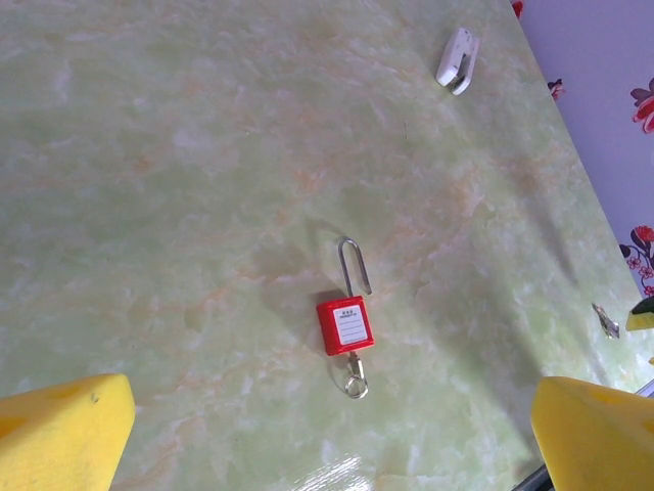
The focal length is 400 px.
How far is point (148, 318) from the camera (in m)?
0.29
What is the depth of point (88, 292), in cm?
28.1
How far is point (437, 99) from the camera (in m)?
0.53
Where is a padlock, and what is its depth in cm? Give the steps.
Location: (343, 317)
Edge pixels: (319, 319), (367, 317)
Apparent size = √((367 − 319)² + (319 − 317)²) = 48 px
Real size ≈ 4.2 cm
Distance = focal length × real size ÷ apparent size = 400 × 4.2 ÷ 48 = 35.0 cm
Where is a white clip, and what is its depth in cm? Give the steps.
Location: (457, 61)
Edge pixels: (443, 56), (473, 66)
Apparent size = √((473 − 443)² + (66 − 56)²) = 32 px
Real size ≈ 4.3 cm
Distance = focal length × real size ÷ apparent size = 400 × 4.3 ÷ 32 = 53.8 cm
